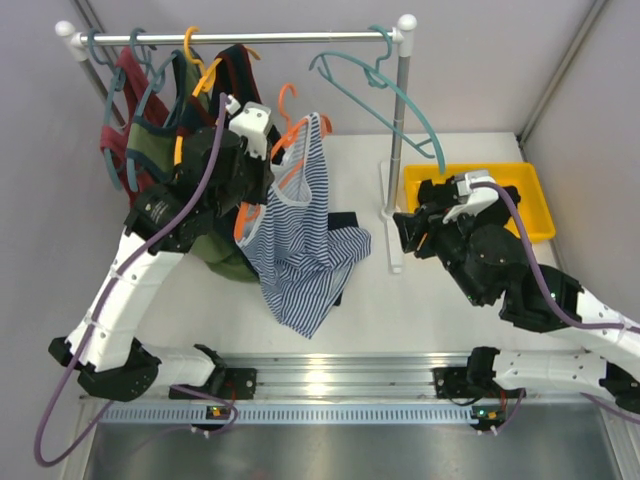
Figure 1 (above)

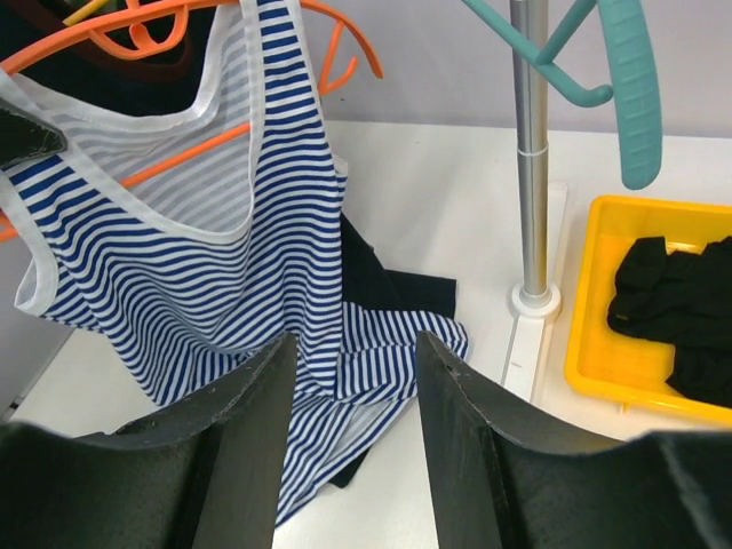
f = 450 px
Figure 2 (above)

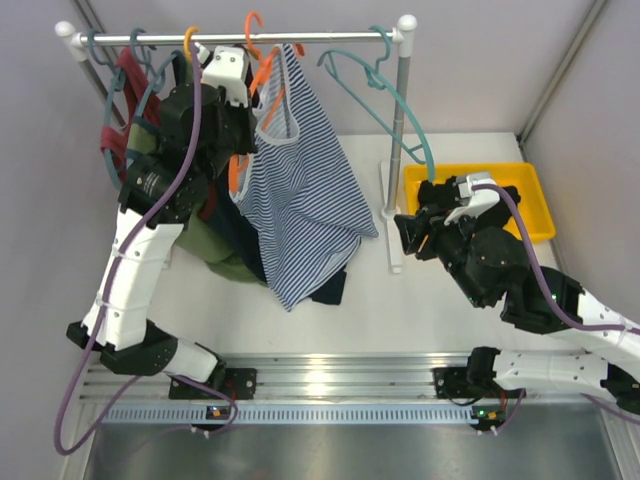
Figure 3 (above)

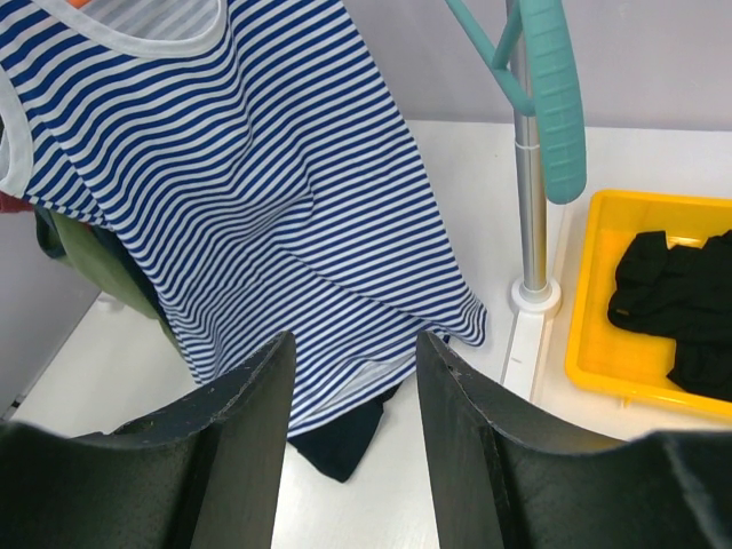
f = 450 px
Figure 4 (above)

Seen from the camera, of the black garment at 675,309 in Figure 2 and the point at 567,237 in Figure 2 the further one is the point at 567,237 in Figure 2.
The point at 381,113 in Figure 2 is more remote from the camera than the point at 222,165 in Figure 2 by 46.8 cm.
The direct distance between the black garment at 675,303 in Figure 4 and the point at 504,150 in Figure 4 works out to 33.4 cm.
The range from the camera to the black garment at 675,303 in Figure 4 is 48.1 cm.
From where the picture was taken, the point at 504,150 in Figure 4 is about 69.5 cm away.
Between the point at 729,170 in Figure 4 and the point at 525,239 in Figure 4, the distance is 35.5 cm.
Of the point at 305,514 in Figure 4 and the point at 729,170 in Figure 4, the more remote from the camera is the point at 729,170 in Figure 4.
